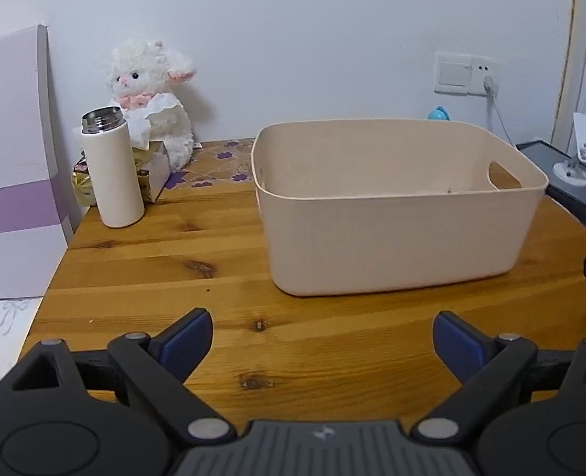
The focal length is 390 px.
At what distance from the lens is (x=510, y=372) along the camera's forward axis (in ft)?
0.246

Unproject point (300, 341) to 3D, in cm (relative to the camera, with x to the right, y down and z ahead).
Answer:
(0.6, 9.2, 34.2)

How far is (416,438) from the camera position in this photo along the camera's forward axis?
5.9 centimetres

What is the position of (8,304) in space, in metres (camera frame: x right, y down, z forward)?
(-0.646, 0.155, 0.705)

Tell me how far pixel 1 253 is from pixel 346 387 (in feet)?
2.539

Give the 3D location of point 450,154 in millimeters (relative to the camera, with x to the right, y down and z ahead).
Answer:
(215, -114, 499)

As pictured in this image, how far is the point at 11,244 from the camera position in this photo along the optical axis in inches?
26.33

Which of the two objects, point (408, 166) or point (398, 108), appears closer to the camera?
point (408, 166)

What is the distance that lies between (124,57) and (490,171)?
58.2 centimetres

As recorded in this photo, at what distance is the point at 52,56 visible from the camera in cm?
59.9

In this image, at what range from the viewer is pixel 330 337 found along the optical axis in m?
0.343

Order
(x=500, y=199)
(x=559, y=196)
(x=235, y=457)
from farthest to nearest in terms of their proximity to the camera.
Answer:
1. (x=559, y=196)
2. (x=500, y=199)
3. (x=235, y=457)

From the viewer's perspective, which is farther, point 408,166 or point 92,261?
point 408,166

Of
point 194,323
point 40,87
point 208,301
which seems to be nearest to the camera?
point 194,323

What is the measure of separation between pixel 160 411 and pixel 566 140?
3.746ft

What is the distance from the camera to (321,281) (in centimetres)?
36.5

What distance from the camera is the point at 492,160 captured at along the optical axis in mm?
446

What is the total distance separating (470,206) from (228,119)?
550mm

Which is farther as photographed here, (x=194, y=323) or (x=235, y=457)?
(x=194, y=323)

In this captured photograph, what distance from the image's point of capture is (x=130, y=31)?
2.000 ft

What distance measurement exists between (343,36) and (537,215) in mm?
479

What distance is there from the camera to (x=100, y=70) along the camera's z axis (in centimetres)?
63.8

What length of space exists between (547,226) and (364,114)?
1.450ft
